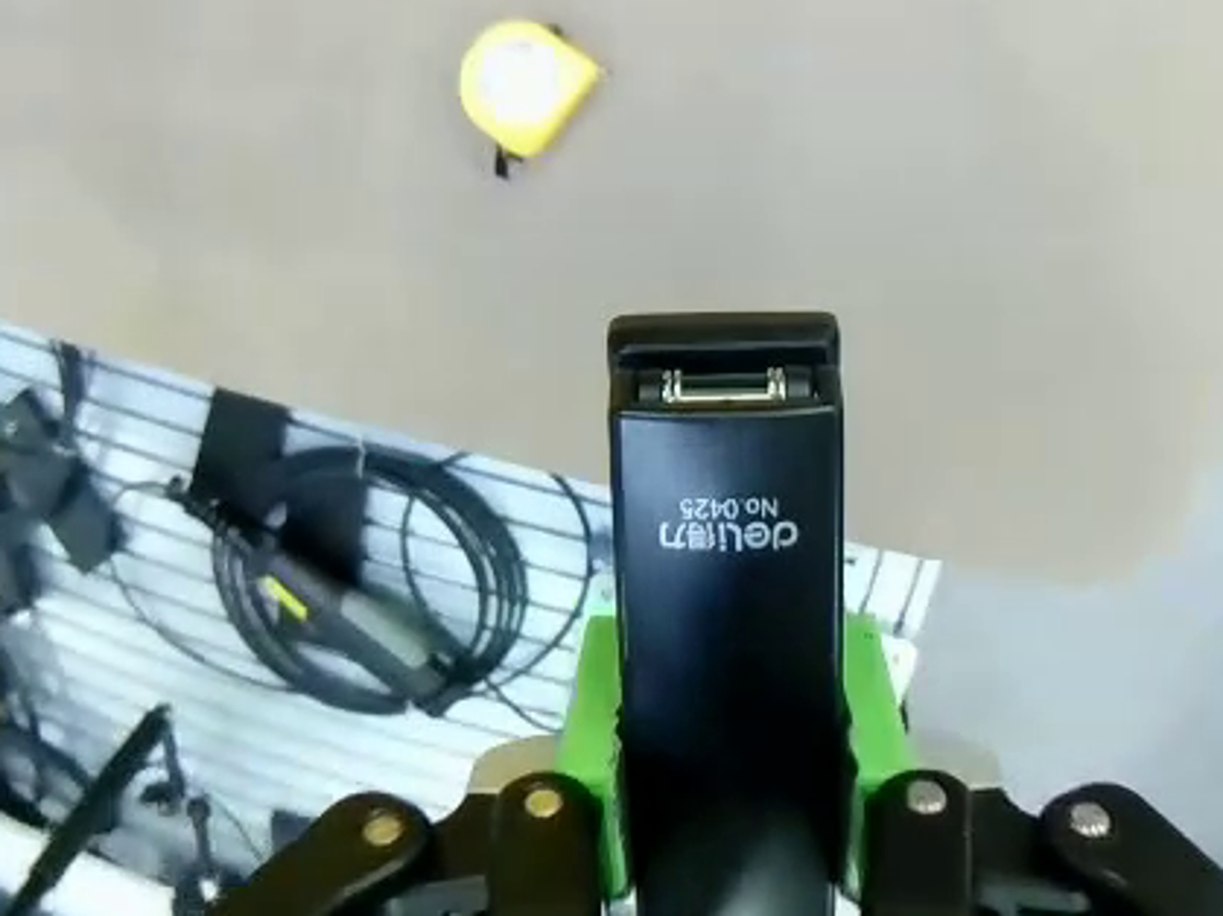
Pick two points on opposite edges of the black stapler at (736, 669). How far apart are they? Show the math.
Physical span ~ 2.5 cm
Opposite edges: (619, 672), (840, 667)
Span in the image = sqrt((840 - 619)**2 + (672 - 667)**2) = 221 px
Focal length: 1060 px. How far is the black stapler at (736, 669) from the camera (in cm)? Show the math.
Depth = focal length * physical span / span in the image = 1060 * 2.5 / 221 = 12.0 cm
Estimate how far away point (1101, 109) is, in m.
0.516
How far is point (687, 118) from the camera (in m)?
0.524
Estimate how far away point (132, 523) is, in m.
0.745
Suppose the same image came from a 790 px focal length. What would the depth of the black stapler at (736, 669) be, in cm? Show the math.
Depth = focal length * physical span / span in the image = 790 * 2.5 / 221 = 8.9 cm
